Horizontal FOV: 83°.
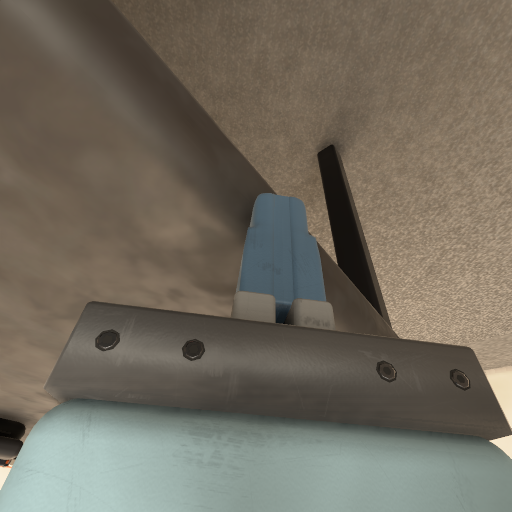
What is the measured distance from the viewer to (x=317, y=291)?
8.5 centimetres

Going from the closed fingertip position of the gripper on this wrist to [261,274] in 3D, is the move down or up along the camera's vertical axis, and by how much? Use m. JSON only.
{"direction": "down", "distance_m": 0.018}

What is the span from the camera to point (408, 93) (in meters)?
0.785

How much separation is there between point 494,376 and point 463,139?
1915 millimetres

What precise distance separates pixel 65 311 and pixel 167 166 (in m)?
0.147

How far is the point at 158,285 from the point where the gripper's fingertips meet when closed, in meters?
0.081

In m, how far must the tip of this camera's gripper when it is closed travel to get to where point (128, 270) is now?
0.086

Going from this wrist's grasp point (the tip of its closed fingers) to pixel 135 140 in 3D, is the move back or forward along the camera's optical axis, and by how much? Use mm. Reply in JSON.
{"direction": "back", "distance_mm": 25}

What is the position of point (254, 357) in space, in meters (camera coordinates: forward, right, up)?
(0.062, 0.000, -0.022)

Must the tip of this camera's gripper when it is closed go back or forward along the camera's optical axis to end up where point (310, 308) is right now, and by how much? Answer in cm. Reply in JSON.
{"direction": "back", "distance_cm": 5.1}

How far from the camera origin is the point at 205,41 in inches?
28.50

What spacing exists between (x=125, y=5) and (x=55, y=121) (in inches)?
32.67

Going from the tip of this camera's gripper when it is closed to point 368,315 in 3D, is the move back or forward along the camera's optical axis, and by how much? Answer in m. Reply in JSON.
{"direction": "forward", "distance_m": 0.083}

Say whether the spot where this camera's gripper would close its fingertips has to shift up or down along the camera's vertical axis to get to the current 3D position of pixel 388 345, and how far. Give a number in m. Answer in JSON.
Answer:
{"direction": "down", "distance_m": 0.034}

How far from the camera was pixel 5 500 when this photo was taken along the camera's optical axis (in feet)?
0.139

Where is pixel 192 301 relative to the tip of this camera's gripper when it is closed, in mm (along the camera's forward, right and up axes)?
(49, -47, -41)

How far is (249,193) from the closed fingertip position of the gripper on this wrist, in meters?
0.020

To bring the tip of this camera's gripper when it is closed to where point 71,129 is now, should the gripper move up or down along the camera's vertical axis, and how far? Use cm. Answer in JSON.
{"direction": "up", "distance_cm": 3.3}

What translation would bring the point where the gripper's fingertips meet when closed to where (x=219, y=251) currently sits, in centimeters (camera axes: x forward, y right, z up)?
(1.5, -2.6, -1.0)

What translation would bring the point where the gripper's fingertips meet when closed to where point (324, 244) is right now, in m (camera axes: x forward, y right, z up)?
(1.087, 0.282, 0.036)
